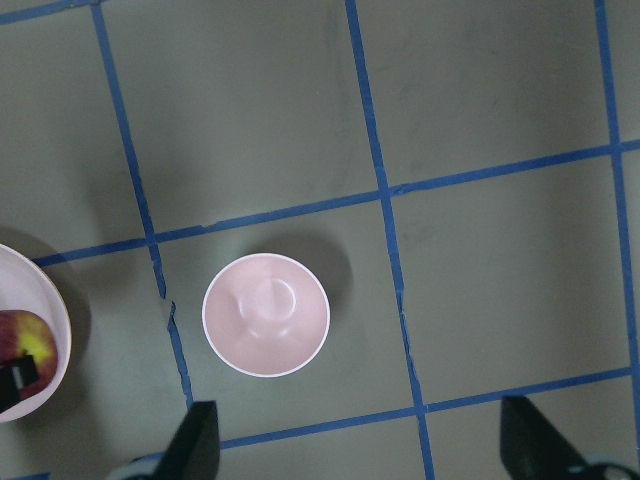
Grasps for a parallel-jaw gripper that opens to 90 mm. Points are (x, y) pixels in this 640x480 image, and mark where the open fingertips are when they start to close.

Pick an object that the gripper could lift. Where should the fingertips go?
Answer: [[282, 312], [335, 330]]

